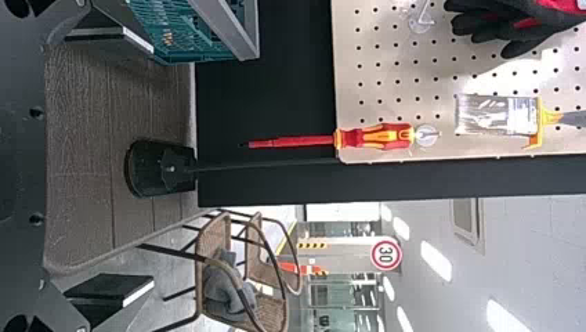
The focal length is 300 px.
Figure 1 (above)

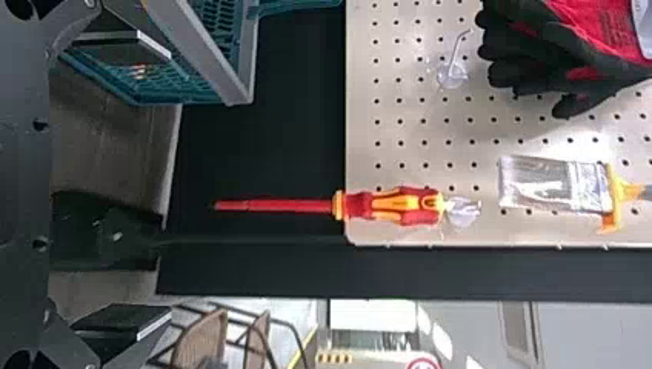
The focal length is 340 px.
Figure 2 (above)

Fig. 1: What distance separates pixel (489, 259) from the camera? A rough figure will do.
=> The depth of pixel (489, 259) is 2.9 m.
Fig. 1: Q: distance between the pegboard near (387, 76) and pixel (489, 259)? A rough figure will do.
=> From the pegboard near (387, 76) to pixel (489, 259) it is 3.1 m.
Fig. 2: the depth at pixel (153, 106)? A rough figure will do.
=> The estimated depth of pixel (153, 106) from the camera is 0.5 m.
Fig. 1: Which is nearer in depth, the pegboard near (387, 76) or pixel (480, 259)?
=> Checking the pegboard near (387, 76) against pixel (480, 259), the one with less depth is the pegboard near (387, 76).
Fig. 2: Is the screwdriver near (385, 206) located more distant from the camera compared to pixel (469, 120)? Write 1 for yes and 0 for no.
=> 0
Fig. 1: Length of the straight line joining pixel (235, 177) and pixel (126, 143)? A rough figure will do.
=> distance from pixel (235, 177) to pixel (126, 143) is roughly 0.2 m
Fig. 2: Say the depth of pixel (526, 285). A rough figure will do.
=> In camera coordinates, pixel (526, 285) has a depth of 0.4 m.
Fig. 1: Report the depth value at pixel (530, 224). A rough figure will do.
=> Relative to the camera, pixel (530, 224) sits at a depth of 2.6 m.
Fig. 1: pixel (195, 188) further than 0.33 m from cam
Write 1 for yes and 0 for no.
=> 1
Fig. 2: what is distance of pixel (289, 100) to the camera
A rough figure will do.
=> From the lens, pixel (289, 100) is about 0.5 m away.
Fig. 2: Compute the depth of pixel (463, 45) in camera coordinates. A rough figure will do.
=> The estimated depth of pixel (463, 45) from the camera is 0.4 m.
